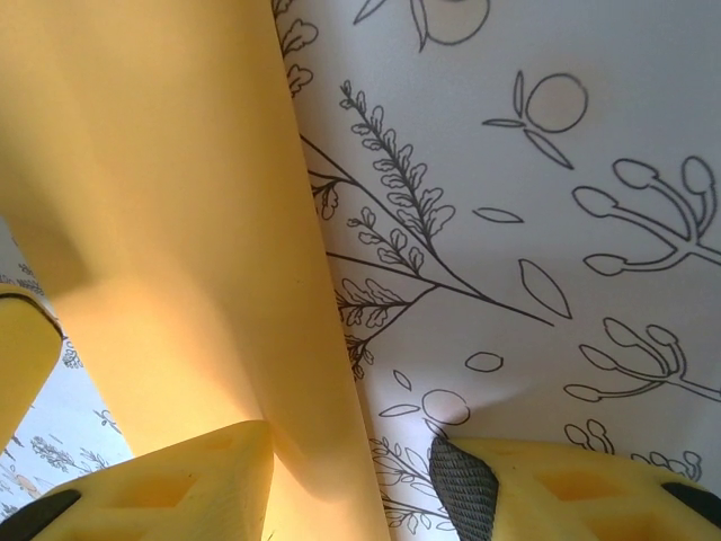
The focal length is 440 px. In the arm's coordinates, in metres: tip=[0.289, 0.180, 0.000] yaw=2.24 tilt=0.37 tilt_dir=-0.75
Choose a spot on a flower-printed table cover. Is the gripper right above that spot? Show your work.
Flower-printed table cover: at (514, 157)
Where the gripper would land: (369, 437)
Error right in the picture: about 0.021 m
Error up in the picture: about 0.061 m
Picture right, in the arm's axes = (cos(yaw), sin(yaw)) = (cos(2.24), sin(2.24)) = (-0.620, 0.784)
Picture up, in the arm's axes = (-sin(yaw), cos(yaw)) = (-0.784, -0.620)
Move = error right * picture right + error up * picture up = 0.021 * (-0.620, 0.784) + 0.061 * (-0.784, -0.620) = (-0.061, -0.021) m
Target = tip + move = (0.289, 0.180) + (-0.061, -0.021) = (0.228, 0.159) m
Distance to move = sqrt((-0.061)^2 + (-0.021)^2) = 0.065 m
Lined up (within 0.02 m)? 0.065 >= 0.02, so no
